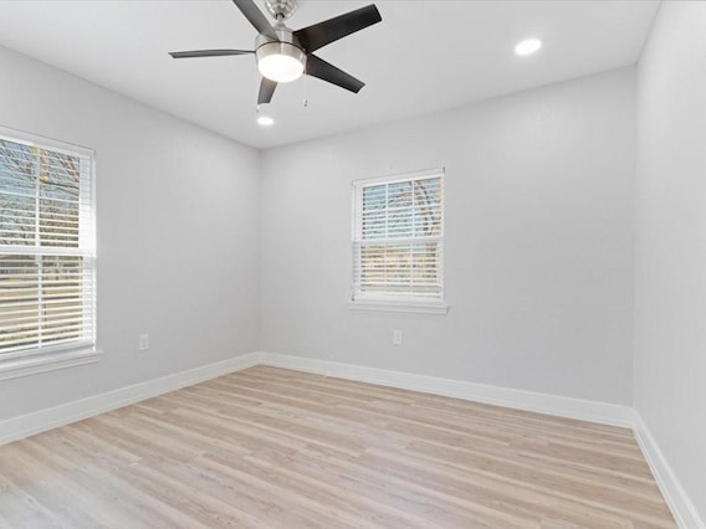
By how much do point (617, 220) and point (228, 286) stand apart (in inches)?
145

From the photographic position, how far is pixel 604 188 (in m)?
2.95

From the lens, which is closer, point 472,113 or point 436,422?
point 436,422

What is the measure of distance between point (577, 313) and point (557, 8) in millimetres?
2095

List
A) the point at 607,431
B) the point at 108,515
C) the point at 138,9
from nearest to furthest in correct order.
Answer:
the point at 108,515, the point at 138,9, the point at 607,431

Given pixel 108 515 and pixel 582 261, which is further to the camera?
pixel 582 261

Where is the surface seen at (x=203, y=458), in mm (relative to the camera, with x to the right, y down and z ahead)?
(-920, 1191, 2286)

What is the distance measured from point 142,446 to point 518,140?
3.66 meters

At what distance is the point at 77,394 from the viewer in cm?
285

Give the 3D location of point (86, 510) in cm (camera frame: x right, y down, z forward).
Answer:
(-128, 119, 177)

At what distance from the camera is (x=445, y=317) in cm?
356

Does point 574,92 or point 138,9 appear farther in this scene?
point 574,92

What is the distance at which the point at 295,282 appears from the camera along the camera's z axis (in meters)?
4.43

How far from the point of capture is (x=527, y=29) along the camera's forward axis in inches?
94.5

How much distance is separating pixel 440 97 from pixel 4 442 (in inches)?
163

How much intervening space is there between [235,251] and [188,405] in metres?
1.79

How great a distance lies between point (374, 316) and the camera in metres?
3.94

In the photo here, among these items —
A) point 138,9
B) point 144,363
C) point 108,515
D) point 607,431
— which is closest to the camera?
point 108,515

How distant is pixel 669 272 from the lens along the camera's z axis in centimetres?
204

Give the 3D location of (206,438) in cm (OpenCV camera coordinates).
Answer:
(-101, 120, 256)

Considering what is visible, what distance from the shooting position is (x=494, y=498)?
6.41 feet

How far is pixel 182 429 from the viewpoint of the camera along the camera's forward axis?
8.91 ft

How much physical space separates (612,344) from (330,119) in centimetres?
310
